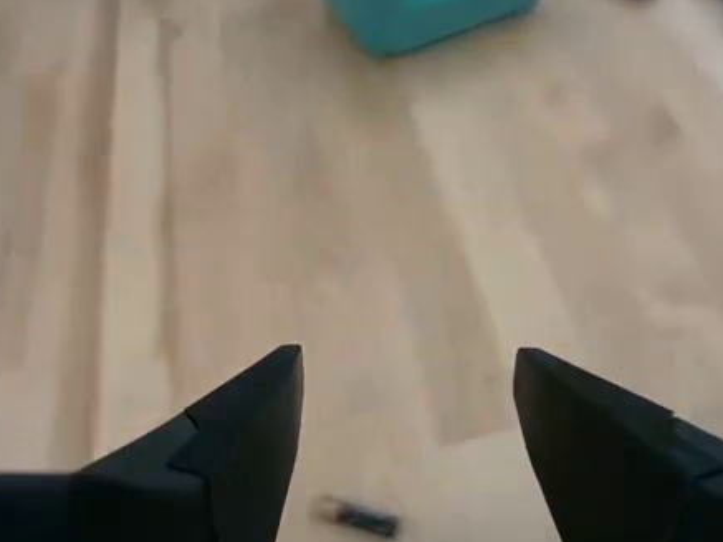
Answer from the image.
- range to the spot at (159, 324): 0.337 m
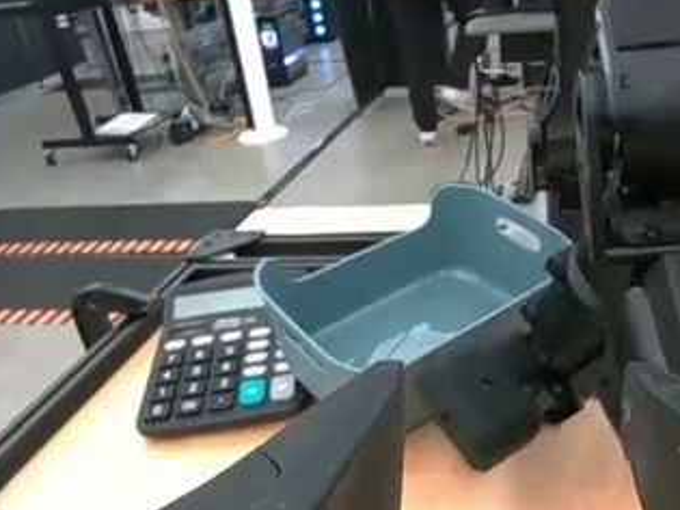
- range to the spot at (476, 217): 0.542 m
